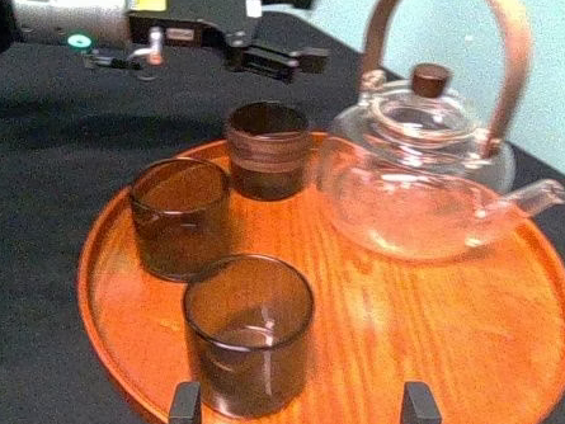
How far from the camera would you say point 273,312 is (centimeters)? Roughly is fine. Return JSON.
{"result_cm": 30}

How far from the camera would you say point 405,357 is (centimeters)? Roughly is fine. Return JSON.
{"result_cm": 29}

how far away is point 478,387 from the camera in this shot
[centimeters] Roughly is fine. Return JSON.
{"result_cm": 28}

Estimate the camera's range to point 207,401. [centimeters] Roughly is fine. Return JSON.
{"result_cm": 26}

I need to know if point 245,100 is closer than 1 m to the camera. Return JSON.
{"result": true}

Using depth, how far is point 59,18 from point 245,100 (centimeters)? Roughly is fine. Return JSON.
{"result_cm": 25}

